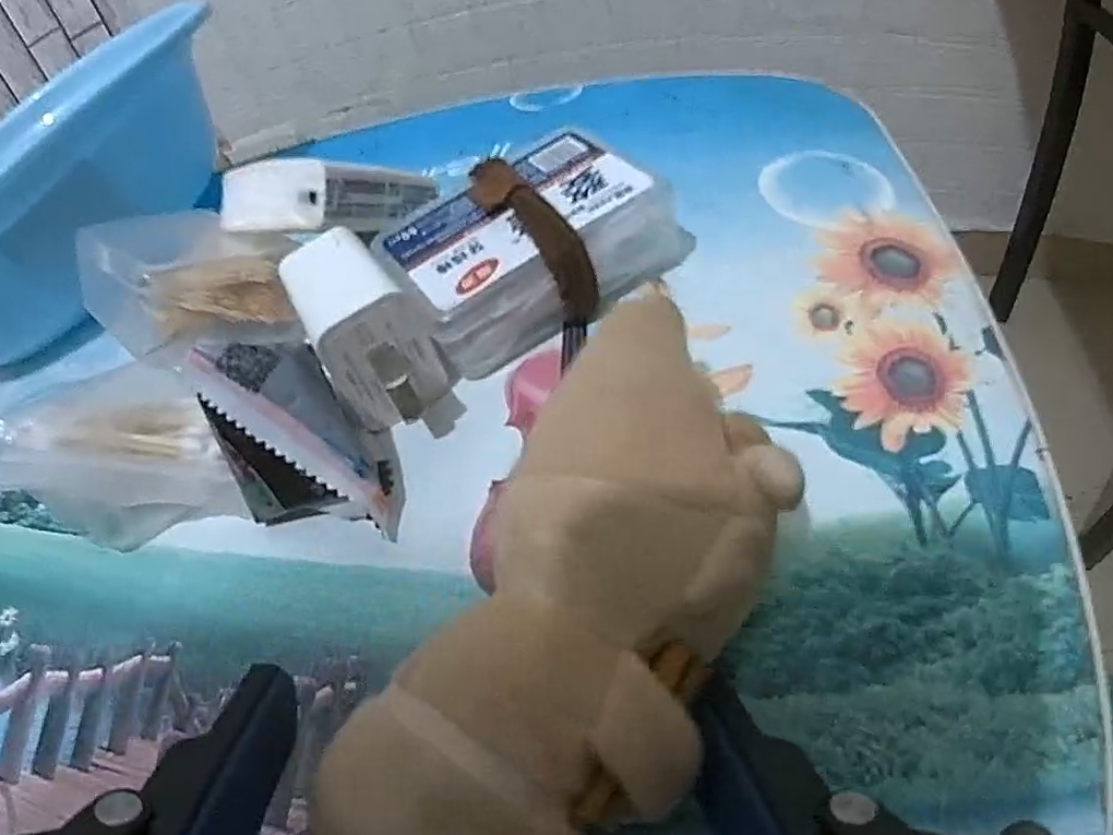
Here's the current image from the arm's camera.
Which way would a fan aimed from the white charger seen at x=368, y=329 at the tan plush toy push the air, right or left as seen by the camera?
right
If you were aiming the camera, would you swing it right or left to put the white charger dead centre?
left
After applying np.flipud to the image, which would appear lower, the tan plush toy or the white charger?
the white charger
